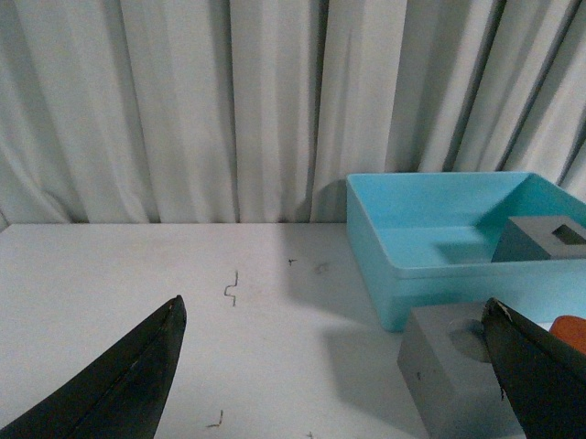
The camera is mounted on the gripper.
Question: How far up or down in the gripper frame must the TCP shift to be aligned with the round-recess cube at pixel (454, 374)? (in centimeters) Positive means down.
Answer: +17.2

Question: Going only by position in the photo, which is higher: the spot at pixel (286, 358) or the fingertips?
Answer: the fingertips

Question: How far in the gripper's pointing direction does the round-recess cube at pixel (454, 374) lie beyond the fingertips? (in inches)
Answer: 4.3

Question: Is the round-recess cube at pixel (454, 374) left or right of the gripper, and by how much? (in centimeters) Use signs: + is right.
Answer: +11.7

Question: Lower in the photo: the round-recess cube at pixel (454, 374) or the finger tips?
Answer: the round-recess cube at pixel (454, 374)

